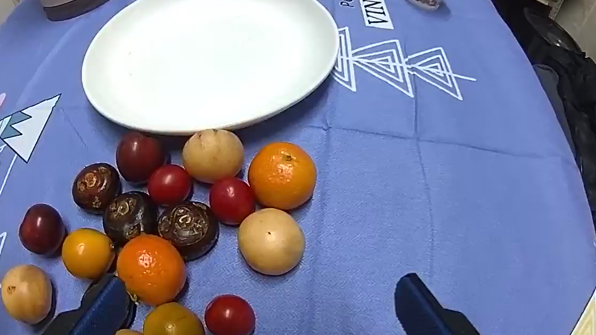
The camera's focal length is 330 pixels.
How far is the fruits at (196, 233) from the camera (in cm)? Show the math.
True size ≈ 4.0 cm
Edge pixels: (170, 208), (212, 248)
Apparent size = sqrt((212 - 170)^2 + (248 - 208)^2) = 58 px
Depth = focal length * true size / apparent size = 330 * 4.0 / 58 = 22.8 cm
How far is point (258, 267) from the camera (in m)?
0.204
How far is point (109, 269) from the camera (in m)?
0.214
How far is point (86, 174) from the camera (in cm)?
23.7
